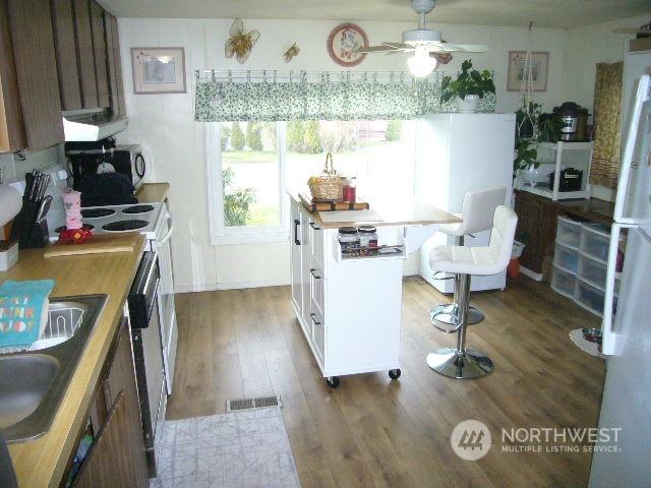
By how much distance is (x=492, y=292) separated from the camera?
15.1ft

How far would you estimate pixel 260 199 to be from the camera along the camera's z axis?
4762 millimetres

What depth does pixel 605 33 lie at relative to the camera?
14.5 feet

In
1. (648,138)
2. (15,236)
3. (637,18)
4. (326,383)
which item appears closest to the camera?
(648,138)

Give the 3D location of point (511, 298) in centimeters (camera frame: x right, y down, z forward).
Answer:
(158, 46, 445)

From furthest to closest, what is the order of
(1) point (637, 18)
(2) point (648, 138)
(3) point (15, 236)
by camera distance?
(1) point (637, 18), (3) point (15, 236), (2) point (648, 138)

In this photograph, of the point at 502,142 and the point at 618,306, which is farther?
the point at 502,142

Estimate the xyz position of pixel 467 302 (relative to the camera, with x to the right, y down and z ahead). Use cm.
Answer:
(87, 36, 318)

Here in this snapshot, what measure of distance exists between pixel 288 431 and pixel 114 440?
122cm

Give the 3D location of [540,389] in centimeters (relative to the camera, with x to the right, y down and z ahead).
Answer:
(124, 84, 300)

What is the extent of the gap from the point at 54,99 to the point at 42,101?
0.19 metres

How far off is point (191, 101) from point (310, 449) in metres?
3.02

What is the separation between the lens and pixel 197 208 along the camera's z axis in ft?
15.0

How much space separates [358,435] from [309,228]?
1244mm

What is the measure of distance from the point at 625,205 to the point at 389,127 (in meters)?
3.24

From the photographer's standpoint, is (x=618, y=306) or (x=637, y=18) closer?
(x=618, y=306)

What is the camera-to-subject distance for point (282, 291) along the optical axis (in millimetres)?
4703

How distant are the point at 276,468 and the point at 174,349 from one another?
1.25 m

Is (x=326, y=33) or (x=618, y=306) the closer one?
(x=618, y=306)

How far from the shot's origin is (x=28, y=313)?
62.7 inches

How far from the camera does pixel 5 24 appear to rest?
169 cm

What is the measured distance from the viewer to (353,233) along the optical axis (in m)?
2.81

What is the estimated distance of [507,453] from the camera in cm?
247
